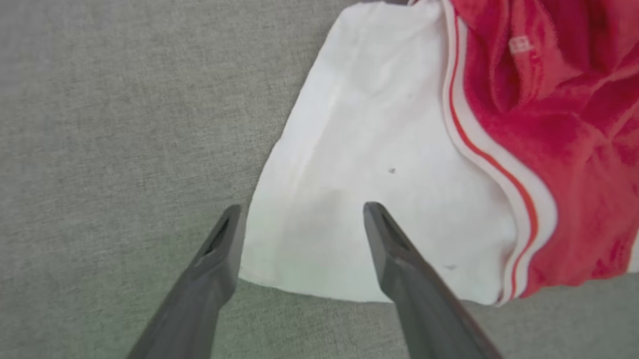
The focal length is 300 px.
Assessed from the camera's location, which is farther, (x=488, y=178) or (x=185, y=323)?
(x=488, y=178)

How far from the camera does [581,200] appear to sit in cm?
13.7

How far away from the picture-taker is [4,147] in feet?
0.405

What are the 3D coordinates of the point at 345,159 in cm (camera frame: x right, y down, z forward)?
(1.2, -0.9, 13.5)

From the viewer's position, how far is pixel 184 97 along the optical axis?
135 millimetres

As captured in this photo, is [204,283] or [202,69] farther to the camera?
[202,69]

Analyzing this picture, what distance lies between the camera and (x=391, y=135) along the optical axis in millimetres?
136

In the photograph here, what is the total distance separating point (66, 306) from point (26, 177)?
5.9 centimetres

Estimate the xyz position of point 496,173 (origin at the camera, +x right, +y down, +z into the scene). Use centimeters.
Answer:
(8.0, -0.3, 13.6)

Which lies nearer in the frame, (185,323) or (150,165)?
(185,323)

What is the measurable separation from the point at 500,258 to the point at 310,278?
86mm

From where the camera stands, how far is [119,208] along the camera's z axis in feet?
0.407

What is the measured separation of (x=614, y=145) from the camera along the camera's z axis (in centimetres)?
14.5

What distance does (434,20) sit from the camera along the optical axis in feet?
0.428

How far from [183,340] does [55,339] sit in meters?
0.104

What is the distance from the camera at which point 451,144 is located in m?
0.138

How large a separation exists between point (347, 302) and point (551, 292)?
0.101m

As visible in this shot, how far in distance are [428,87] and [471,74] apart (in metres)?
0.020

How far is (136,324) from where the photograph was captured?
120mm

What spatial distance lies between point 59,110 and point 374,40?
0.149m

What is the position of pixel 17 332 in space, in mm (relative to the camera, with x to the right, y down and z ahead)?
(-125, 64, 114)
